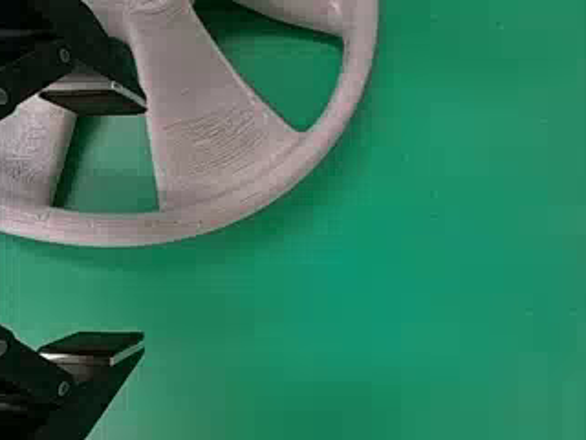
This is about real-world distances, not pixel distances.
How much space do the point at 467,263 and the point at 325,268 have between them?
0.127 metres

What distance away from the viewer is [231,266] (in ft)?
0.950

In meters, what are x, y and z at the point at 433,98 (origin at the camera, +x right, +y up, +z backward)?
(0.120, 0.105, -0.332)

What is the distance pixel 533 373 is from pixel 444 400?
9.1 centimetres

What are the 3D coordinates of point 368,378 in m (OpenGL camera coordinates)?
(0.059, -0.123, -0.300)

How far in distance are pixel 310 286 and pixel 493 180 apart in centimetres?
18.9

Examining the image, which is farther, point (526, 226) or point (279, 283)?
point (526, 226)

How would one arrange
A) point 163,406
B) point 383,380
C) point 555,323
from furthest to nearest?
point 555,323 > point 383,380 > point 163,406

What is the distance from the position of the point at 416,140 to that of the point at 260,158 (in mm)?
135

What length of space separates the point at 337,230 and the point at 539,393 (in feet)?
0.764

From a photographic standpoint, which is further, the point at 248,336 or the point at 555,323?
the point at 555,323

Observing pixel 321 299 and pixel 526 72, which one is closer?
pixel 321 299

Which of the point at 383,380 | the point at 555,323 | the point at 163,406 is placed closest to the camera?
the point at 163,406

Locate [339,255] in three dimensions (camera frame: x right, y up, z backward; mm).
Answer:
(36, -28, -305)

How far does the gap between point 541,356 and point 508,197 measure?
14.4 cm

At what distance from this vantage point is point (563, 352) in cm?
33.6

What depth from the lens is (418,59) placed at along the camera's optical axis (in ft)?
1.089

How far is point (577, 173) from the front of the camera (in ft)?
1.162

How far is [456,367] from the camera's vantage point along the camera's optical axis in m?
0.316

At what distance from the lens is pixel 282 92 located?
1.017 ft

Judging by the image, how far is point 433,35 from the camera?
337mm

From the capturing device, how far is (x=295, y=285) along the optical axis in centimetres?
29.7

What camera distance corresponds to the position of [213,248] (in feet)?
0.946
